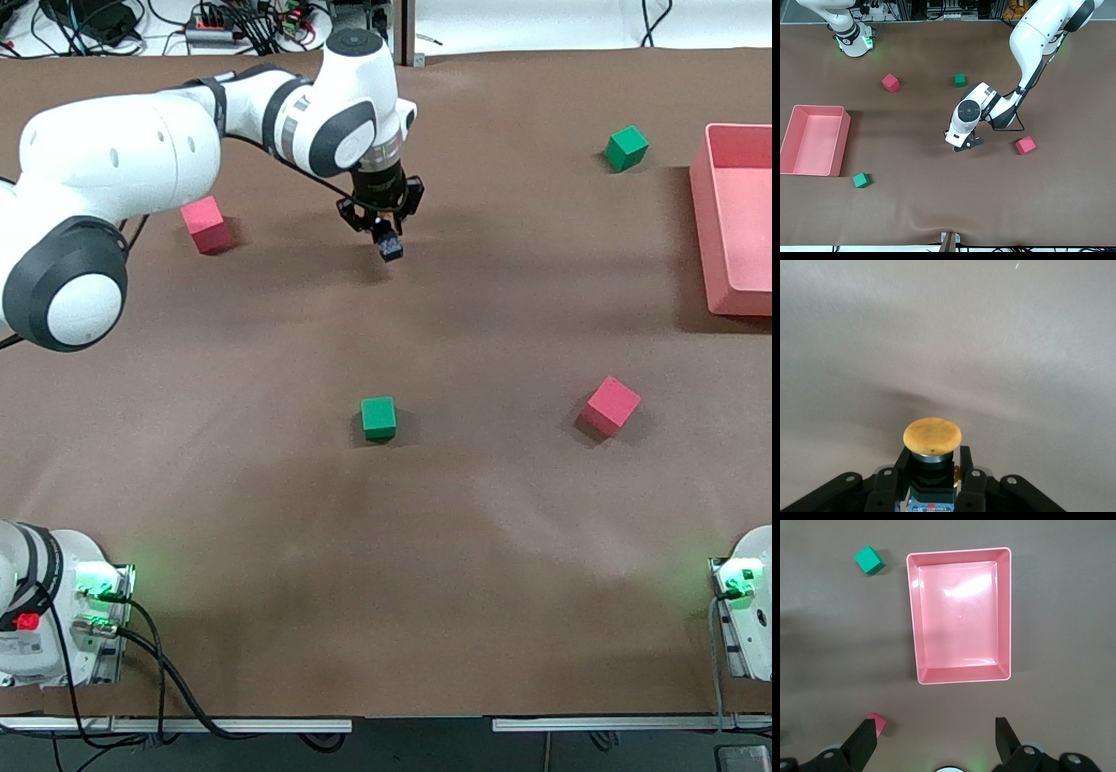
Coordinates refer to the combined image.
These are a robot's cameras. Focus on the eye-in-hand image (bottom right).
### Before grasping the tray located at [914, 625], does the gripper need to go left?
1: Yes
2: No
1

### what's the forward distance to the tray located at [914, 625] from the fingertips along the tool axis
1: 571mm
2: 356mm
2

